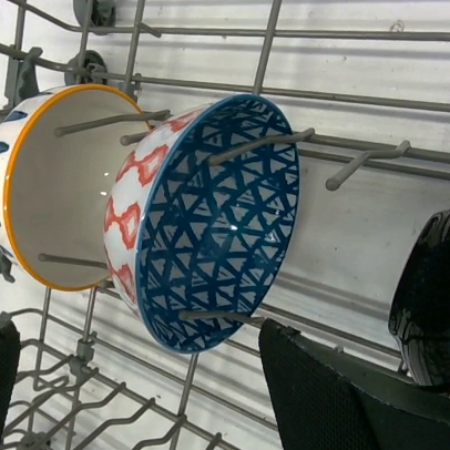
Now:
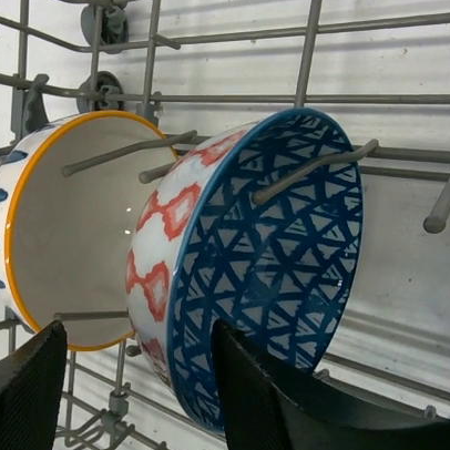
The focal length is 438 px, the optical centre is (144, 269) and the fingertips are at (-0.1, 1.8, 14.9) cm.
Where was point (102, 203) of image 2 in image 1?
[85, 166]
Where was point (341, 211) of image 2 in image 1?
[282, 184]
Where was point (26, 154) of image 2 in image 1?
[25, 114]
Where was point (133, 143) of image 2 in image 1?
[115, 115]
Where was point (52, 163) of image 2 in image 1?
[47, 124]
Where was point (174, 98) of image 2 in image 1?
[152, 80]
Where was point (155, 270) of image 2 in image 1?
[129, 210]
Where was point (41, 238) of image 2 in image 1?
[34, 188]
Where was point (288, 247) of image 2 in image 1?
[239, 214]
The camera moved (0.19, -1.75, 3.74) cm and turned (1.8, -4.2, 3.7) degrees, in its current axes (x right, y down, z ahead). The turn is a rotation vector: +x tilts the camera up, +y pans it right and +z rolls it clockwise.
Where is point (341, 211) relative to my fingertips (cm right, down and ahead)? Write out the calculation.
Same point in image 1: (282, 184)
Lens distortion: small
Without the rotation = (282, 184) rotated by (-1.8, 4.2, -3.7) degrees = (312, 186)
Parallax in x = 312 - 341 = -29 px
Pixels from centre = 312 - 144 = 168 px
Depth = (focal length · move right - pixels from centre · move ahead) / parallax = (438 · 0.19 - 168 · 3.74) / (-29) = (83.22 - 628.32) / (-29) = -545.1 / (-29) = 18.8 cm
Right of the camera = (x - centre x) · depth / focal length = (341 - 144) · 18.8 / 438 = 8.5 cm
Down from the camera = (y - centre y) · depth / focal length = (211 - 269) · 18.8 / 438 = -2.5 cm
From the fingertips = (right, down, depth) - fingertips = (8.5, -2.5, 18.8) - (-0.1, 1.8, 14.9) = (8.6, -4.3, 3.9) cm
Between the fingers? no
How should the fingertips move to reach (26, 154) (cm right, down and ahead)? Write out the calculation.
Same point in image 1: (25, 114)
Lens distortion: small
Without the rotation = (25, 114) rotated by (-1.8, 4.2, -3.7) degrees = (51, 139)
Parallax in x = 51 - 26 = 25 px
Pixels from centre = 51 - 144 = -93 px
Depth = (focal length · move right - pixels from centre · move ahead) / parallax = (438 · 0.19 - (-93) · 3.74) / 25 = (83.22 - (-347.82)) / 25 = 431.04 / 25 = 17.2 cm
Right of the camera = (x - centre x) · depth / focal length = (26 - 144) · 17.2 / 438 = -4.6 cm
Down from the camera = (y - centre y) · depth / focal length = (154 - 269) · 17.2 / 438 = -4.5 cm
From the fingertips = (right, down, depth) - fingertips = (-4.6, -4.5, 17.2) - (-0.1, 1.8, 14.9) = (-4.5, -6.3, 2.3) cm
Between the fingers? no
